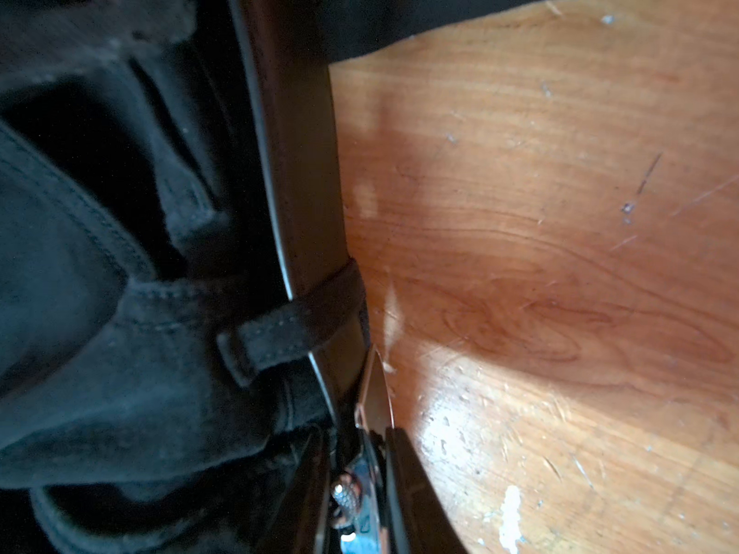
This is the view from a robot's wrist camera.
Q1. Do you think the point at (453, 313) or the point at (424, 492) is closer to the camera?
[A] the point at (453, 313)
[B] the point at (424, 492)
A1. B

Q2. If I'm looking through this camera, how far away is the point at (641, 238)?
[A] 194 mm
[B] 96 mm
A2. B

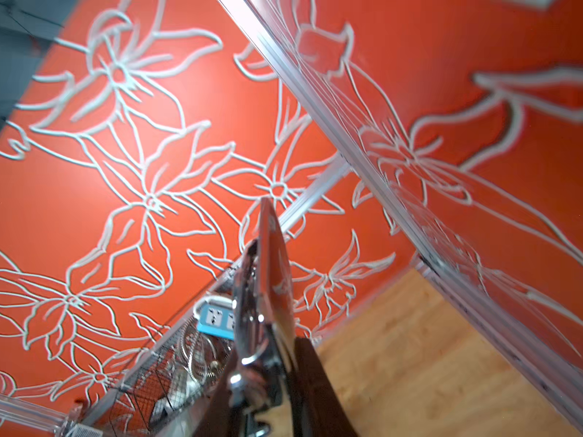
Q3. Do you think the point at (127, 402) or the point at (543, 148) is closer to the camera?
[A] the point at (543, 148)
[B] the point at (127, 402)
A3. A

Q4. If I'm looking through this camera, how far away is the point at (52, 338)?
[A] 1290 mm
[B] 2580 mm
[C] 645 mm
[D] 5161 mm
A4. C

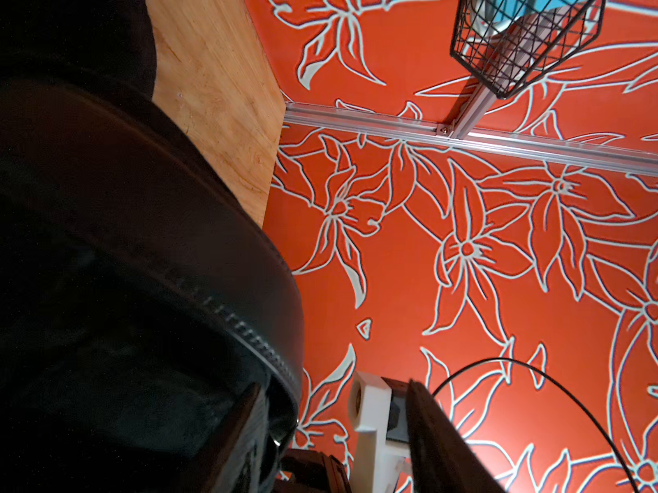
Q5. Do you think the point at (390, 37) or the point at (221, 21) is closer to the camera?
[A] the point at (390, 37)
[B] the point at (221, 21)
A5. B

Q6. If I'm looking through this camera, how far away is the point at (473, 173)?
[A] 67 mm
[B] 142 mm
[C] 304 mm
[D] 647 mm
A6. D

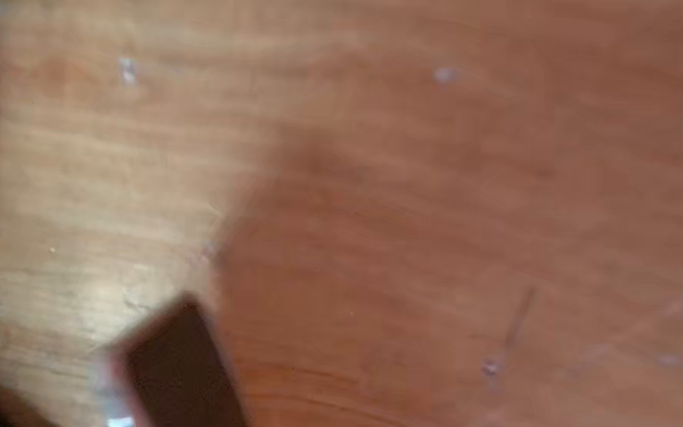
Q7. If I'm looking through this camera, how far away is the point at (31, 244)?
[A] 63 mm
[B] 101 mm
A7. B

